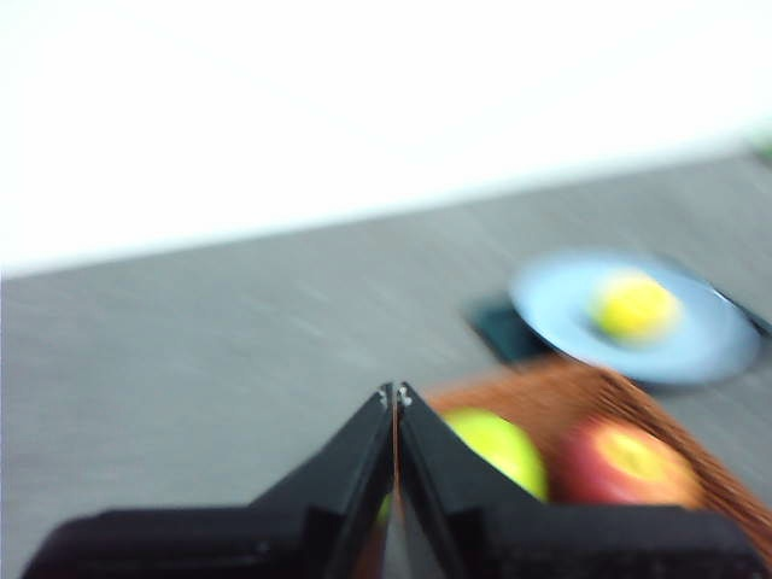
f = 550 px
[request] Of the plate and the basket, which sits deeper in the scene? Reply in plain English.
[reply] The plate is further away.
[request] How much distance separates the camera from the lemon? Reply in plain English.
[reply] Around 20.2 inches.
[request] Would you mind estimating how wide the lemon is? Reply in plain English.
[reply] I'd say 2.8 inches.
